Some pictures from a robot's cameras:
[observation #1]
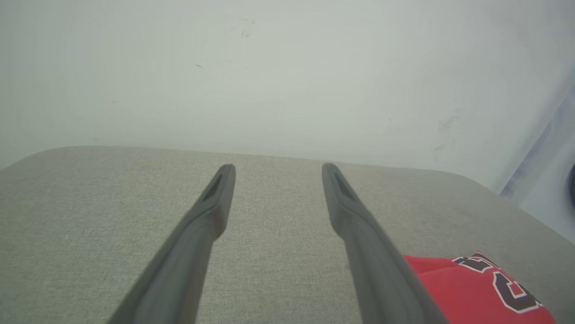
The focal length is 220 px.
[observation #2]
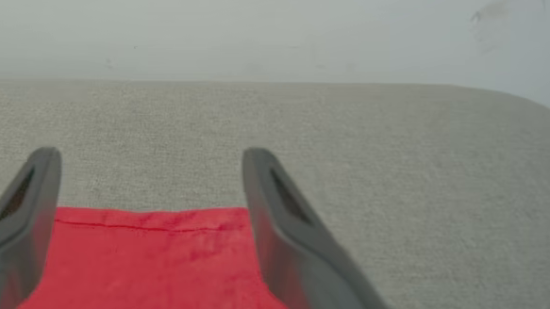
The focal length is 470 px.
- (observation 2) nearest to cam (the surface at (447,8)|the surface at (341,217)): the surface at (341,217)
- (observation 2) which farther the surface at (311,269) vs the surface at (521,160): the surface at (521,160)
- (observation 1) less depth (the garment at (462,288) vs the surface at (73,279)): the surface at (73,279)
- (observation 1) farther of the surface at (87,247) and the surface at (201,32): the surface at (201,32)
